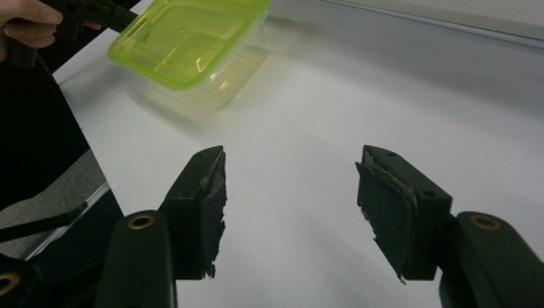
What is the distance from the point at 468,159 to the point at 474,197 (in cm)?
2.3

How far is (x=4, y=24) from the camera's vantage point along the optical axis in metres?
0.27

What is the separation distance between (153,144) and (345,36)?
199mm

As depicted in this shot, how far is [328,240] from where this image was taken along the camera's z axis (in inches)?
6.69

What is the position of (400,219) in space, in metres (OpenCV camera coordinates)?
(0.035, 0.018, 0.079)

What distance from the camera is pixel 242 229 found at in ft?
0.64

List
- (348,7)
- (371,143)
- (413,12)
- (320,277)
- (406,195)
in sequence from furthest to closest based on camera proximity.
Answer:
1. (348,7)
2. (413,12)
3. (371,143)
4. (320,277)
5. (406,195)

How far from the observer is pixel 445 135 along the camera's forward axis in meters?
0.18

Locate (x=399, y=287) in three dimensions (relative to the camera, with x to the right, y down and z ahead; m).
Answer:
(0.063, 0.066, 0.145)

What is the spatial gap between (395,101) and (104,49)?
0.41 metres

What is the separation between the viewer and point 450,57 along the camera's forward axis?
0.659 ft

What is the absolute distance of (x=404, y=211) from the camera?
0.251ft

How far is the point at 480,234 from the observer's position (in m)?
0.07

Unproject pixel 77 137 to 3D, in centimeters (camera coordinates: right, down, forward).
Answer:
(-79.3, -6.6, 116.5)

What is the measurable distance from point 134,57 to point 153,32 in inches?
1.51

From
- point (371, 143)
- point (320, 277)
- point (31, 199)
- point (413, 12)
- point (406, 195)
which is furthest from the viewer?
point (31, 199)

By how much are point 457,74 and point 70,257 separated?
432 mm

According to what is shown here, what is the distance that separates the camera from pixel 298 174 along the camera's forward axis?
0.20m

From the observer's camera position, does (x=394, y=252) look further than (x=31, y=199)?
No

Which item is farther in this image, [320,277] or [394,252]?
[320,277]

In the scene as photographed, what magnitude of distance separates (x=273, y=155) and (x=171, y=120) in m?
0.12

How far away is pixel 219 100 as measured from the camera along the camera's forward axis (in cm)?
27.1

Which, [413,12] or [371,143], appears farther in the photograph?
[413,12]
